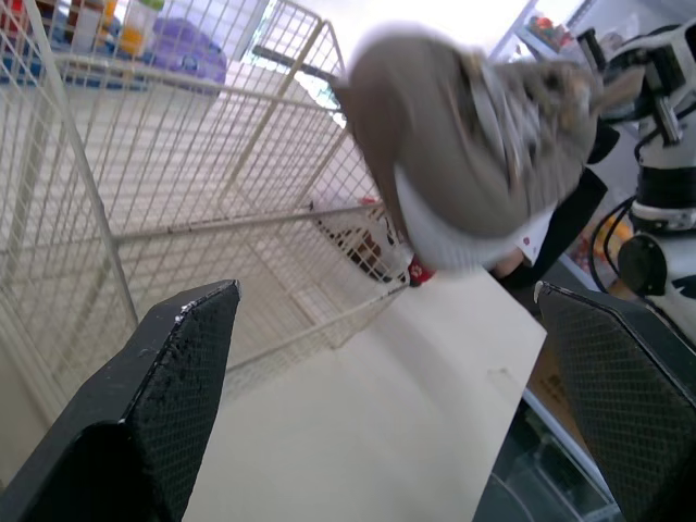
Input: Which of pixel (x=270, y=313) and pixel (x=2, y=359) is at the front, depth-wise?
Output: pixel (x=2, y=359)
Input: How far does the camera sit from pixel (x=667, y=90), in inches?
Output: 11.7
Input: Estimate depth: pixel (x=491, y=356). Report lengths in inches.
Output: 24.1
